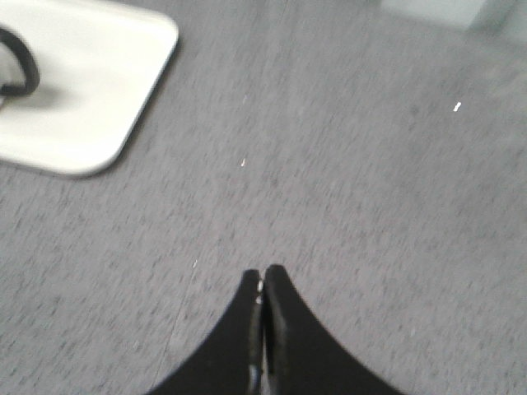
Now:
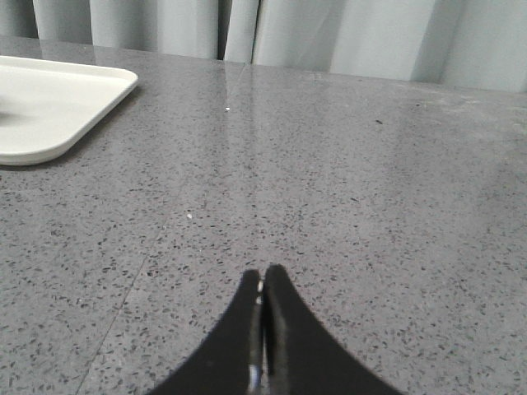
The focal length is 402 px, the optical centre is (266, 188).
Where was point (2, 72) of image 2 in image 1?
[42, 8]
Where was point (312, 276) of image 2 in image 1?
hidden
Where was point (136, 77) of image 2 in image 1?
[176, 31]
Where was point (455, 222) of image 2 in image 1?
[443, 272]
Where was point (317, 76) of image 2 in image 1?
[367, 17]
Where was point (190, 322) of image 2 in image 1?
hidden
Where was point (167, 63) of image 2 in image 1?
out of view
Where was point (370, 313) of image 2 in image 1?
hidden
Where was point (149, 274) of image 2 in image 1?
[187, 315]
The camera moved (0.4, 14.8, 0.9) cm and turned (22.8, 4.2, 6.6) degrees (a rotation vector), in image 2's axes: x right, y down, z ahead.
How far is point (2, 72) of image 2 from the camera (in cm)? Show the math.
Match in image 1: (42, 8)
Lens distortion: small
With the camera's turn undone = (42, 8) rotated by (-22.8, -4.2, -6.6) degrees = (12, 201)
Disparity in y = 201 - 72 = 129 px
Pixels from centre = 201 - 188 = 13 px
Depth = (focal length * move down - pixels from centre * move ahead) / disparity = (402 * 14.8 - 13 * 0.9) / 129 = (5949.6 - 11.7) / 129 = 5937.9 / 129 = 46.0 cm
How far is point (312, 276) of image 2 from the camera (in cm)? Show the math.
Match in image 1: hidden, so can't triangulate
Depth ~ 21.3 cm
